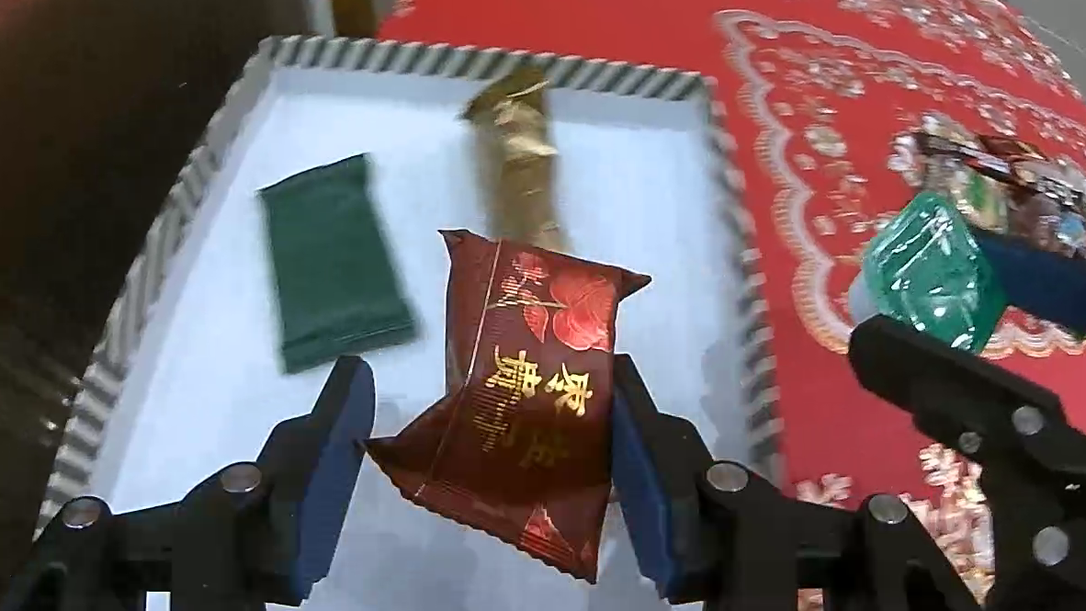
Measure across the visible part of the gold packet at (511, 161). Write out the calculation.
True size ~ 3.2 cm
Endpoints: (478, 167), (556, 155)
Apparent size = sqrt((556 - 478)**2 + (167 - 155)**2) = 79 px
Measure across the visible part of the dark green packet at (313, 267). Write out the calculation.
True size ~ 4.6 cm
Endpoints: (275, 278), (385, 247)
Apparent size = sqrt((385 - 275)**2 + (278 - 247)**2) = 114 px
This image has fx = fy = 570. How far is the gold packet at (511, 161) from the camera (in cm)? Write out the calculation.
Distance = focal length * true size / apparent size = 570 * 3.2 / 79 = 23.1 cm
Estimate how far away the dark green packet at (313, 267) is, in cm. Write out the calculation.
Distance = focal length * true size / apparent size = 570 * 4.6 / 114 = 23.0 cm
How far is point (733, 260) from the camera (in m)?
0.21
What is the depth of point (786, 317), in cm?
21.9
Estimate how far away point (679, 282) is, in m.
0.23
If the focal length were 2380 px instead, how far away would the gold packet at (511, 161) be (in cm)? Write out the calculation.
Distance = focal length * true size / apparent size = 2380 * 3.2 / 79 = 96.4 cm
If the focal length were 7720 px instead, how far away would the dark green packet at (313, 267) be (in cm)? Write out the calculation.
Distance = focal length * true size / apparent size = 7720 * 4.6 / 114 = 311.5 cm
